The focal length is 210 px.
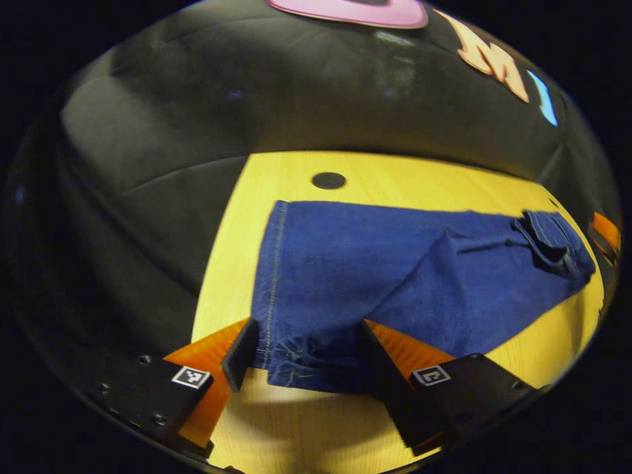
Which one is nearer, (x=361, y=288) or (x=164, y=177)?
(x=361, y=288)

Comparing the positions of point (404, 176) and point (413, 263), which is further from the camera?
point (404, 176)

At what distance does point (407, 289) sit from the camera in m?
0.182

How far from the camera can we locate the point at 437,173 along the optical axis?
0.375 meters

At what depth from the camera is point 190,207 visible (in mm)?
432

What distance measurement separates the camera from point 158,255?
1.588 feet

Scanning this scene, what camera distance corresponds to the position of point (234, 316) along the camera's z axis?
0.550 feet

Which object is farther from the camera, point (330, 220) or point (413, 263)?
point (330, 220)

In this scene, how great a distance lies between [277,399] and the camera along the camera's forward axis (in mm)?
114

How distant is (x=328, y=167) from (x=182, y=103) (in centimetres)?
30.4

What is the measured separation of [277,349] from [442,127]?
51.2cm

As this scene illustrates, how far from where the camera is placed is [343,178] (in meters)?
0.335

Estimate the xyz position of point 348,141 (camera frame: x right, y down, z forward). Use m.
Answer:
(0.066, -0.214, 0.377)

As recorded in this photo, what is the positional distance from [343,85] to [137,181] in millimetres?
474

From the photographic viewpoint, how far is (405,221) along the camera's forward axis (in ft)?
0.825

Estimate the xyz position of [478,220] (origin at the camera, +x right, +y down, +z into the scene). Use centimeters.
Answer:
(25.2, -3.0, 25.4)

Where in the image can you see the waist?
(551, 240)

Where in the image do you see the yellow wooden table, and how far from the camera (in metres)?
(294, 174), 0.337 metres
